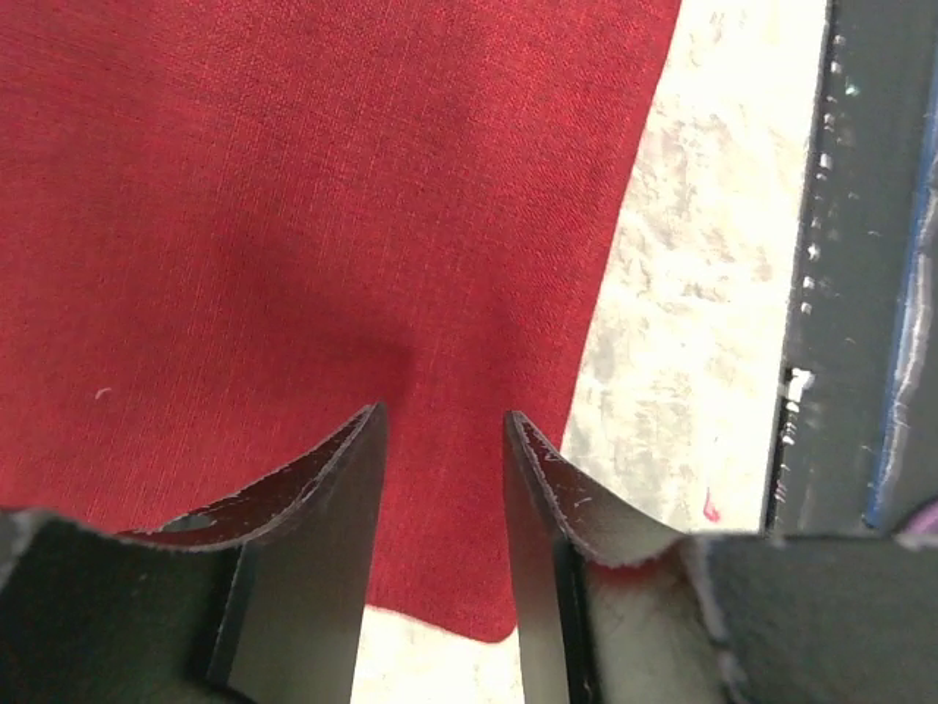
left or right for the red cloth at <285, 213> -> left
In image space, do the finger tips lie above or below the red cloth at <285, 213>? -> below
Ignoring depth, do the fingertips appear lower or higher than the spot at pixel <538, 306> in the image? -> lower
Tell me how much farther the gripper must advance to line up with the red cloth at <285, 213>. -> 64 millimetres
